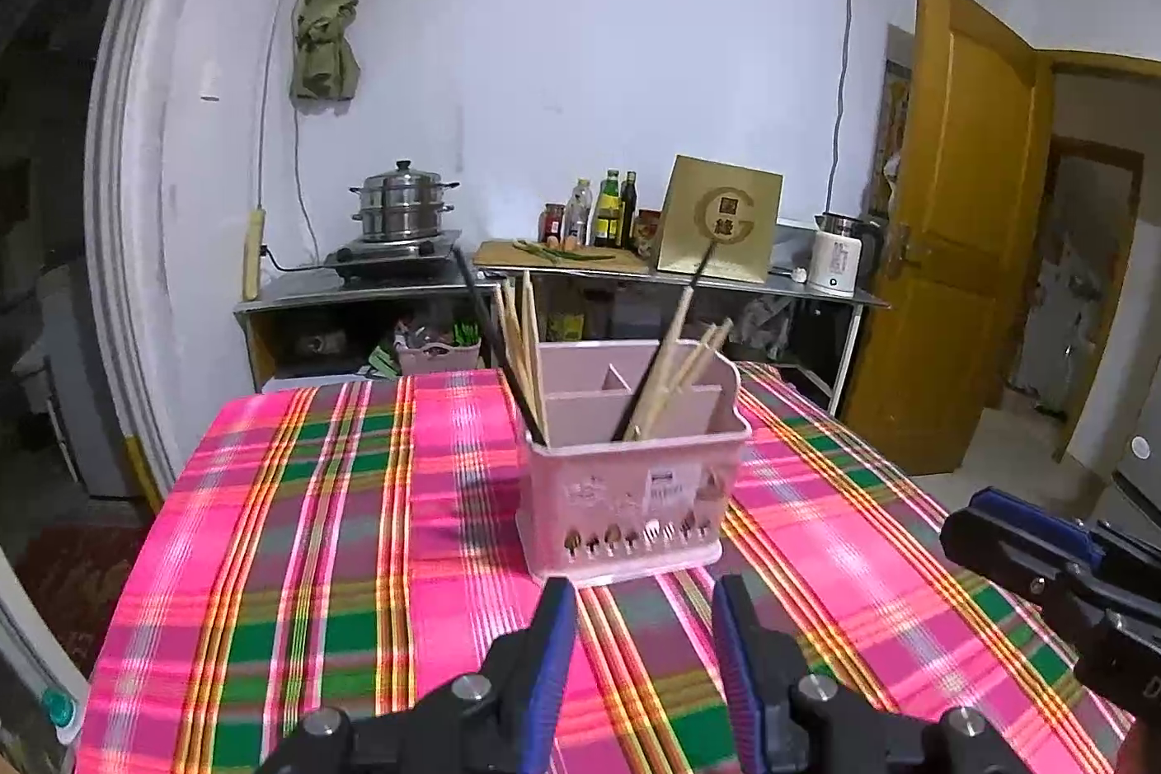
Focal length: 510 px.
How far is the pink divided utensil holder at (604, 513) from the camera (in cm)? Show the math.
Real span: about 14.2 cm
Edges: (521, 463), (739, 463)
Apparent span = 739 - 521 = 218 px
Depth = focal length * real span / apparent span = 510 * 14.2 / 218 = 33.2 cm
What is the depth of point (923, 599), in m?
0.35
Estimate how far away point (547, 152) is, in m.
1.37
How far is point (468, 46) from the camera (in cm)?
111.4
